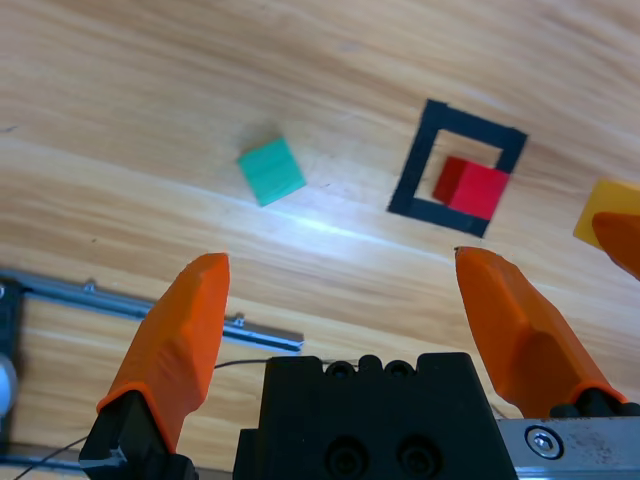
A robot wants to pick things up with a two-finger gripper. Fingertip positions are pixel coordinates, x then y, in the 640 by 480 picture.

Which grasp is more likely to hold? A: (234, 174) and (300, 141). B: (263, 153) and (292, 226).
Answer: A

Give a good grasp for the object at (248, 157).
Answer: [[239, 183], [306, 151]]

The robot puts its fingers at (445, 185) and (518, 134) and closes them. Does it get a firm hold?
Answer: No

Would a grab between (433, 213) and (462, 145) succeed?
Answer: Yes

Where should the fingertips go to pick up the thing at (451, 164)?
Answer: [[453, 215], [472, 152]]

